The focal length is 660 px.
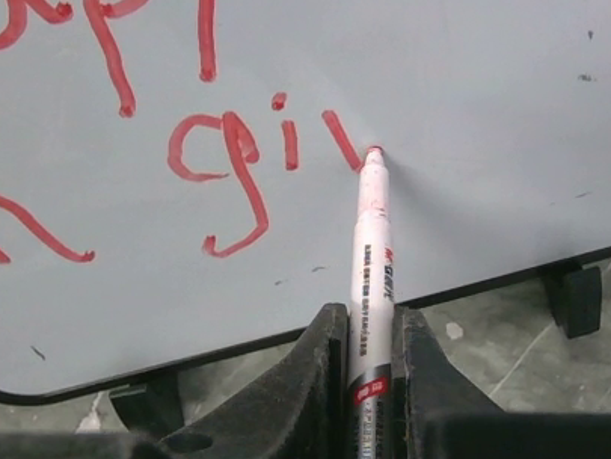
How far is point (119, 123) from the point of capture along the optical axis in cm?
17.3

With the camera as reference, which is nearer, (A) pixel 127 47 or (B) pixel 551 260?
(A) pixel 127 47

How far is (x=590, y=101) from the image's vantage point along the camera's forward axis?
0.599 ft

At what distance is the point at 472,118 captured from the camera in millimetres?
182

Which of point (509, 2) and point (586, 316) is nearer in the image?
point (509, 2)

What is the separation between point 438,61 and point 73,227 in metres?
0.11

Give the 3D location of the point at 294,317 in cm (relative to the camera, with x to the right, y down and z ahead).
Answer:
(-0.3, 3.0, 22.7)

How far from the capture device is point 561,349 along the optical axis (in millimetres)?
245

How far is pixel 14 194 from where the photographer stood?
18.4cm

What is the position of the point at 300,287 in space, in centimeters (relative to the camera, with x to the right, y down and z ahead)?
(-0.1, 1.9, 21.8)

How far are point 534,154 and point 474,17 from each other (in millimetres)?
51

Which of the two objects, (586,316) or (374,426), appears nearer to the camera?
(374,426)

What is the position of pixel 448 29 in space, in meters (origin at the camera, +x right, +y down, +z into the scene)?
(0.037, -0.051, 0.164)

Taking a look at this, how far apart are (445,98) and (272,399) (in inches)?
4.31

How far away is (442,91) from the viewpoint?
17.5 centimetres

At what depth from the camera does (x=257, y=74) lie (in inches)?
6.61

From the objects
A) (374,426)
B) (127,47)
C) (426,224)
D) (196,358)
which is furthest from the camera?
(196,358)

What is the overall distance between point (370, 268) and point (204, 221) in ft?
0.21

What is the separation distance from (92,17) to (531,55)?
109 millimetres

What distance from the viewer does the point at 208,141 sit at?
180 mm

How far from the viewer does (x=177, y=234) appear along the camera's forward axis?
19.9 centimetres

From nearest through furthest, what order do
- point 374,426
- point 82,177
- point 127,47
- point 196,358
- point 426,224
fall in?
point 374,426 → point 127,47 → point 82,177 → point 426,224 → point 196,358

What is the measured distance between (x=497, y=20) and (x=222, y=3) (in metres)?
0.07
